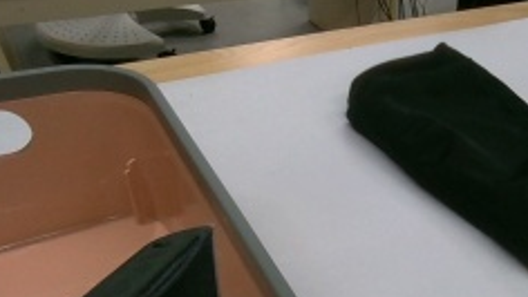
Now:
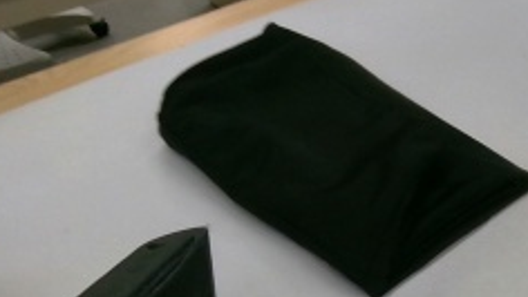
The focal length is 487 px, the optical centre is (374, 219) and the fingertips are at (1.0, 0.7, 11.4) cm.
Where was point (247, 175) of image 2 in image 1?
[430, 157]
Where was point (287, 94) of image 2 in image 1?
[457, 102]
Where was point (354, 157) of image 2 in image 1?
[522, 160]
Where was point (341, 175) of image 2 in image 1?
[514, 171]
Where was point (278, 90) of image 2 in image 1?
[450, 97]
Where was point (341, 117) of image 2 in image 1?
[504, 129]
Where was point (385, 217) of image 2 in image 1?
out of view
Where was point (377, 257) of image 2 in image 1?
out of view
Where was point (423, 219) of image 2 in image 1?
out of view
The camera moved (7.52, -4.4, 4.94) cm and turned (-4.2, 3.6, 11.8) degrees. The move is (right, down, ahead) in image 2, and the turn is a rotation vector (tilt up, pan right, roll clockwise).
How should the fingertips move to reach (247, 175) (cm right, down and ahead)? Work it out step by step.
In image 1: (430, 157)
Lens distortion: small
Without the rotation = (430, 157) rotated by (4.2, -3.6, -11.8) degrees = (382, 114)
Parallax in x = 382 - 247 = 135 px
Pixels from centre = 382 - 374 = 8 px
Depth = (focal length * move right - pixels from centre * move ahead) / parallax = (487 * 7.52 - 8 * 4.94) / 135 = (3662.24 - 39.52) / 135 = 3622.72 / 135 = 26.8 cm
Right of the camera = (x - centre x) * depth / focal length = (247 - 374) * 26.8 / 487 = -7.0 cm
Down from the camera = (y - centre y) * depth / focal length = (175 - 219) * 26.8 / 487 = -2.4 cm
From the fingertips = (right, down, depth) - fingertips = (-7.0, -2.4, 26.8) - (1.0, 0.7, 11.4) = (-8.0, -3.1, 15.4) cm
Is that point where the fingertips would close? no
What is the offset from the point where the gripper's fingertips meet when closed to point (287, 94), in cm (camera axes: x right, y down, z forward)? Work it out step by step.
In image 1: (457, 102)
Lens distortion: small
Without the rotation = (457, 102) rotated by (4.2, -3.6, -11.8) degrees = (398, 53)
Parallax in x = 398 - 287 = 111 px
Pixels from centre = 398 - 374 = 24 px
Depth = (focal length * move right - pixels from centre * move ahead) / parallax = (487 * 7.52 - 24 * 4.94) / 111 = (3662.24 - 118.56) / 111 = 3543.68 / 111 = 31.9 cm
Right of the camera = (x - centre x) * depth / focal length = (287 - 374) * 31.9 / 487 = -5.7 cm
Down from the camera = (y - centre y) * depth / focal length = (94 - 219) * 31.9 / 487 = -8.2 cm
From the fingertips = (right, down, depth) - fingertips = (-5.7, -8.2, 31.9) - (1.0, 0.7, 11.4) = (-6.7, -8.9, 20.5) cm
Is that point where the fingertips would close? no
